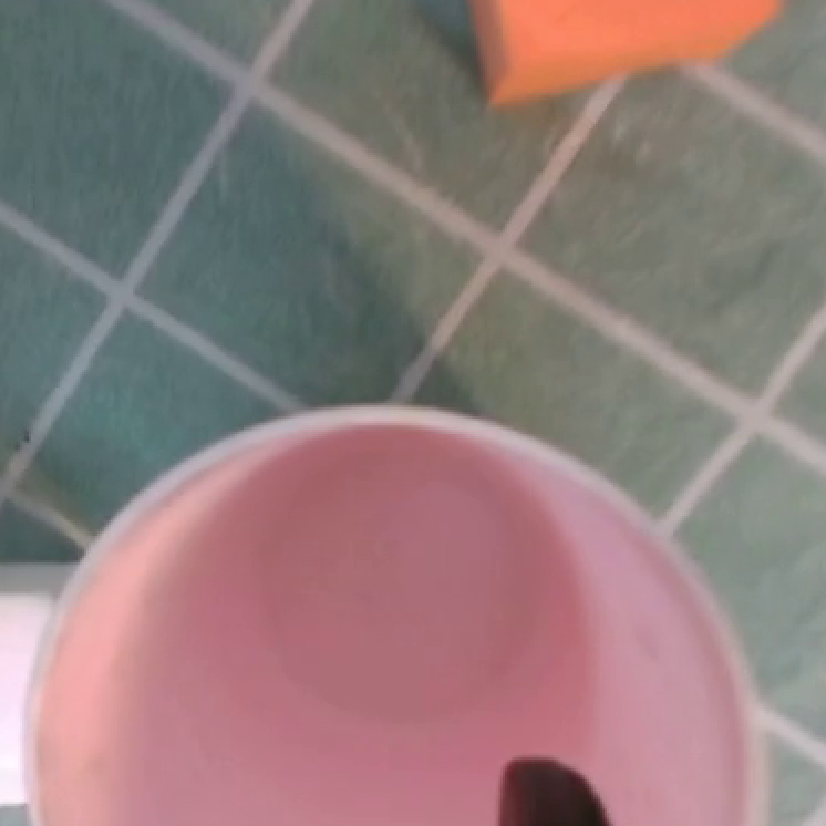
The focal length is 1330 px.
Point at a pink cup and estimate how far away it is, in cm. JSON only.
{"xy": [359, 607], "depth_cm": 22.8}
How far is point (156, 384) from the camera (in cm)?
22.7
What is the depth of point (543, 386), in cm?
24.5
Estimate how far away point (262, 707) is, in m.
0.21
